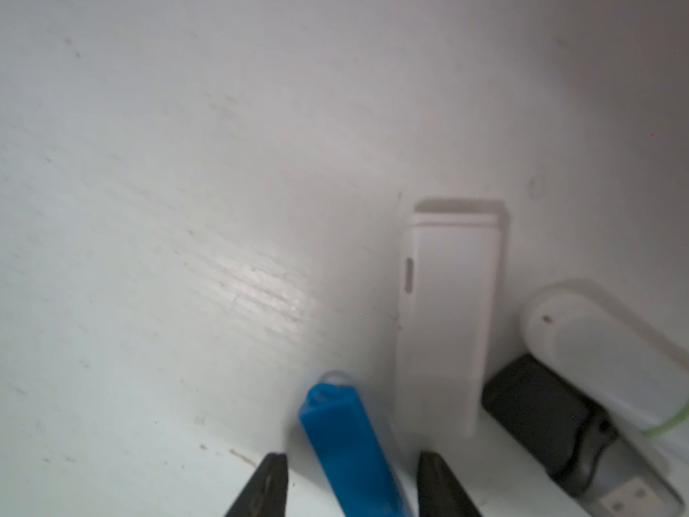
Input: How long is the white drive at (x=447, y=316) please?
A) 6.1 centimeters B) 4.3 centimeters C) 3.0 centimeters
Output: A
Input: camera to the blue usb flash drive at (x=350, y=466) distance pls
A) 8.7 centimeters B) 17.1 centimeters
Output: A
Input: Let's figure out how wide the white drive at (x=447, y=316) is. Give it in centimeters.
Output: 2.1 centimeters
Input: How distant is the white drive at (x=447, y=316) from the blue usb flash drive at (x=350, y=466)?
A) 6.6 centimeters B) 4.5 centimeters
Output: B
